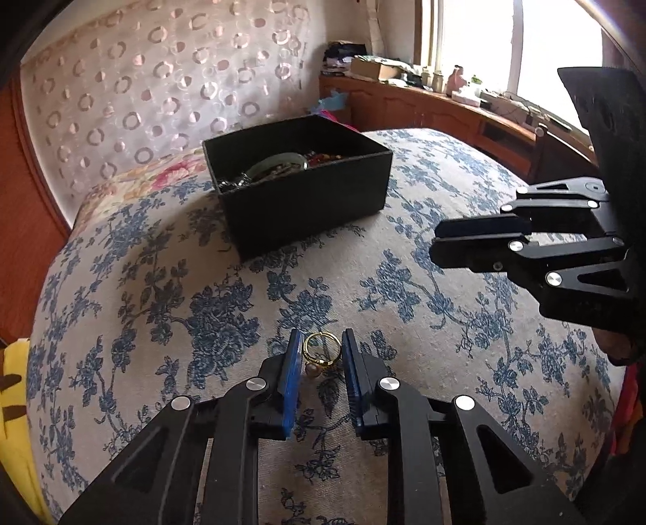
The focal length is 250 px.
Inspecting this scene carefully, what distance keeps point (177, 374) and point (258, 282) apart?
0.079 m

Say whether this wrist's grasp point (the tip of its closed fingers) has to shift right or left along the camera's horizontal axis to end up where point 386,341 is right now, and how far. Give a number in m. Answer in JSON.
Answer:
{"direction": "right", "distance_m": 0.036}

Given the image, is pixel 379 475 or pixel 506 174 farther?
pixel 506 174

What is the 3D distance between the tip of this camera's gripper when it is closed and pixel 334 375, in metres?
0.021

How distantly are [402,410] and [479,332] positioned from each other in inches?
4.02

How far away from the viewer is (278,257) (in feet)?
0.569

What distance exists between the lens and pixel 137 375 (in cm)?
11.4

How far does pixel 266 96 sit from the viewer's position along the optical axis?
1.617 meters

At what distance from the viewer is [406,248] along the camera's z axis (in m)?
0.179

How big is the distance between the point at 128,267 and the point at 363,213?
0.695 ft

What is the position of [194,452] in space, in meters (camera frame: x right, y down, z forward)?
(-0.038, 0.053, 0.053)

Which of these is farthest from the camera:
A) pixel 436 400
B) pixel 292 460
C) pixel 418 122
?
pixel 418 122

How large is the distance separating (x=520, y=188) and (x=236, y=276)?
20.7cm

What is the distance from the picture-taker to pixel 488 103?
998 mm

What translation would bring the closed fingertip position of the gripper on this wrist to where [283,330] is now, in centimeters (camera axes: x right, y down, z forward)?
(-2.2, -0.3, 0.7)

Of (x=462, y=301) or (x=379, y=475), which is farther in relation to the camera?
(x=462, y=301)

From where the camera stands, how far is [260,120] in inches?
69.08

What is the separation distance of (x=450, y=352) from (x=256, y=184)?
0.149 m

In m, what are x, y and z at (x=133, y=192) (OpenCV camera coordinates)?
(-0.863, -0.380, 0.847)

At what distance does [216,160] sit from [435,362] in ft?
0.818

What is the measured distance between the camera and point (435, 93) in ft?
3.682

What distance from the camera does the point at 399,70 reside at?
49.14 inches

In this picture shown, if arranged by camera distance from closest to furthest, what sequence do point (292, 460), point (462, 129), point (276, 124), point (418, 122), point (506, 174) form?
point (292, 460) → point (276, 124) → point (506, 174) → point (462, 129) → point (418, 122)

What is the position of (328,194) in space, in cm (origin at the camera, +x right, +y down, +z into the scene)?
(0.4, -5.5, 16.4)

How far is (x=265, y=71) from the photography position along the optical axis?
56.99 inches

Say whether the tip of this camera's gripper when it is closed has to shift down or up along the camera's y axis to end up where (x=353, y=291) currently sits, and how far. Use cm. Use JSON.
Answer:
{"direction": "up", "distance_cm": 2.4}

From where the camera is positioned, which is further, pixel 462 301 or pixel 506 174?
pixel 506 174
